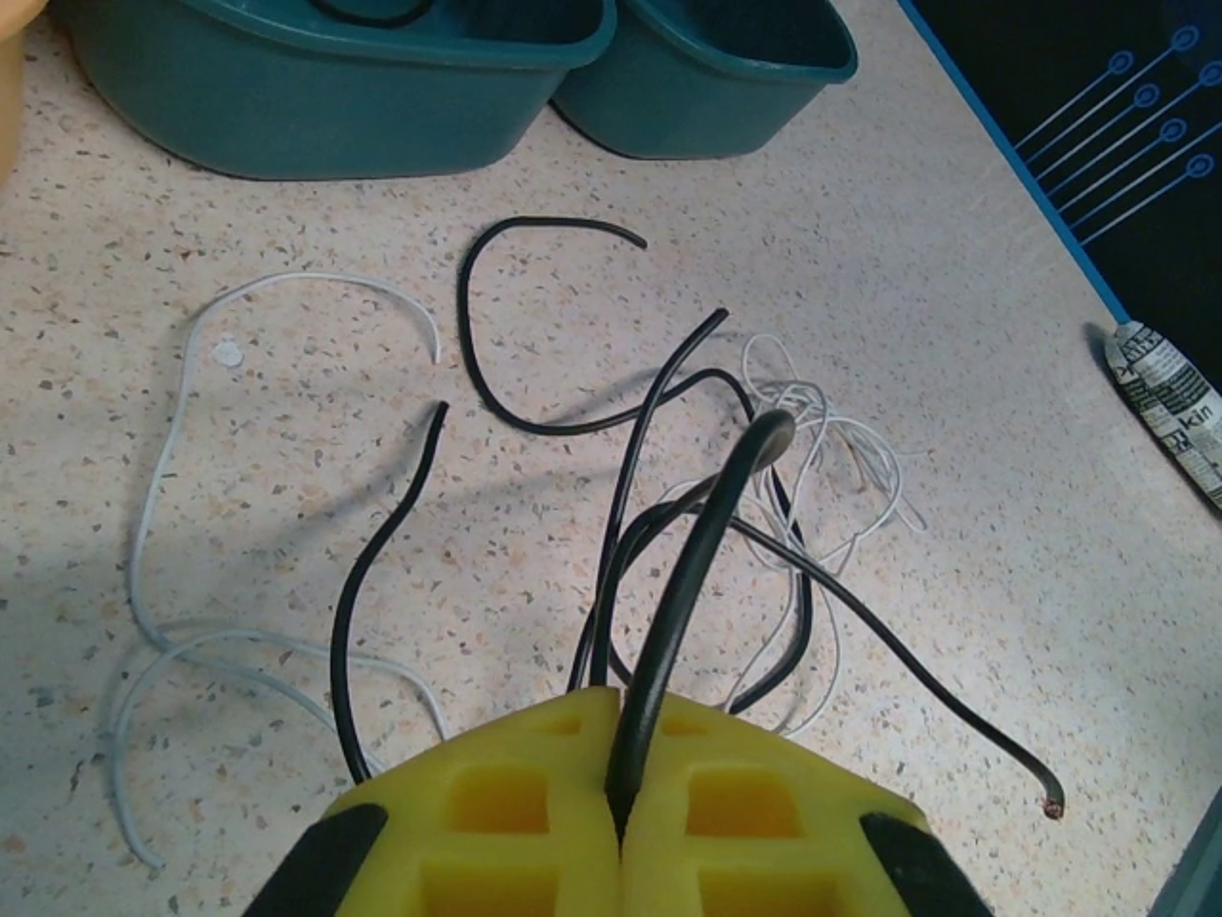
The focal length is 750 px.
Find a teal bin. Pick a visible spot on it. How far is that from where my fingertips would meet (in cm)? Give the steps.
Where the fingertips would meet: pixel (621, 730), depth ~ 9.3 cm
Teal bin: pixel (249, 86), depth ~ 18.4 cm
Ahead = object depth - fingertip depth = 18.4 - 9.3 = 9.1 cm
Right of the fingertips ~ -9.2 cm
Down from the fingertips ~ -12.7 cm
Straight-line distance = sqrt(ahead**2 + right**2 + down**2) = sqrt(9.1**2 + (-9.2)**2 + (-12.7)**2) = 18.1 cm
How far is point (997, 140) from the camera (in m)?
0.672
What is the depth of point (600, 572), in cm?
22.1
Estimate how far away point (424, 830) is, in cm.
6.0
